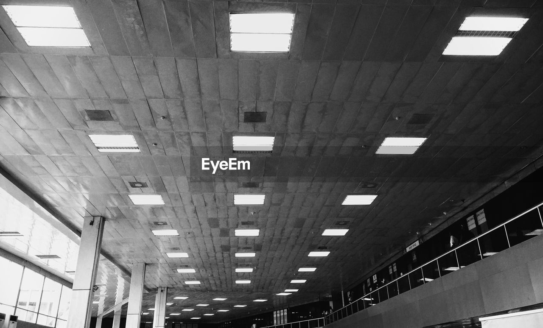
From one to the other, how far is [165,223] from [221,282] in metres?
15.9

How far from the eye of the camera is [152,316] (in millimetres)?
59188

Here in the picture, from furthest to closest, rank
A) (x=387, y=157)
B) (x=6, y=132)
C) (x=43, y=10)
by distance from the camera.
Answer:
(x=387, y=157) → (x=6, y=132) → (x=43, y=10)

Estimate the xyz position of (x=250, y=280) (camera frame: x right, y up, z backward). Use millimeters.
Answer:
(-1728, -9584, -33969)

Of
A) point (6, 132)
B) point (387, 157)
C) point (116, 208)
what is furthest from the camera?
point (116, 208)

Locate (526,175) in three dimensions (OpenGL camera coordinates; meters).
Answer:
(9.65, -0.44, -15.64)

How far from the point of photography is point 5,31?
26.8ft

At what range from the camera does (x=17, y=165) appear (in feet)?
44.6

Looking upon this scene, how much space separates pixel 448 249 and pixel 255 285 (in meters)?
19.2

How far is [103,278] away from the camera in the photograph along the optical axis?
105ft

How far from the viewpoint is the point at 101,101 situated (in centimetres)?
1045

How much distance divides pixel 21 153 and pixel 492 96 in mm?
13785

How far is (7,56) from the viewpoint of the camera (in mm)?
8844

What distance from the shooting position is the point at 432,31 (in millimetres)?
8578

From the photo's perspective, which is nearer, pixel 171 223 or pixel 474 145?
pixel 474 145

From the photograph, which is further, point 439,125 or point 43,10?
point 439,125

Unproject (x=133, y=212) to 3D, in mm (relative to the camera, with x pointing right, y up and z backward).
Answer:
(-6043, -2126, -18062)

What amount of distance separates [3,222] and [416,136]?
60.6ft

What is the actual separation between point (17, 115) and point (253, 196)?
28.6 ft

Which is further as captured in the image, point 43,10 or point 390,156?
point 390,156

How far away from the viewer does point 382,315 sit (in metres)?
22.3

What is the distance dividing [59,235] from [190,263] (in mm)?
9126

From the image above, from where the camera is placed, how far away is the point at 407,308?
741 inches
